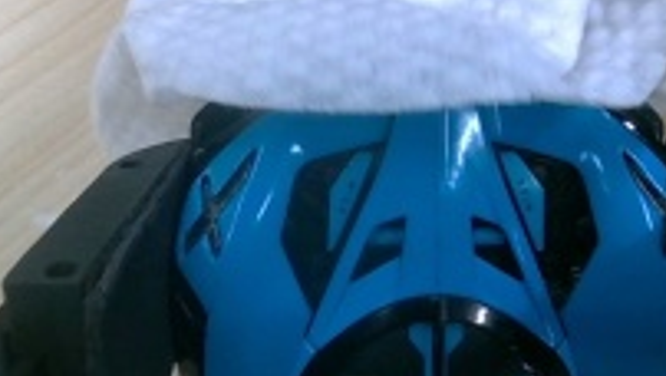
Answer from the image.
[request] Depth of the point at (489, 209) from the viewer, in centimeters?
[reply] 7.7 cm, roughly.
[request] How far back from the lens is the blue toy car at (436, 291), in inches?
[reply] It's 2.9 in away.
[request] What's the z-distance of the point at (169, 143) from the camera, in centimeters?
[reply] I'd estimate 9.5 cm.
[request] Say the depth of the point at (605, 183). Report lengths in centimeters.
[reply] It's about 7.9 cm away.
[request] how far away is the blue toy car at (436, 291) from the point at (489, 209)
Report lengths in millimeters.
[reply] Estimated: 11 mm.
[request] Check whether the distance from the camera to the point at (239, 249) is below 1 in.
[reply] No.
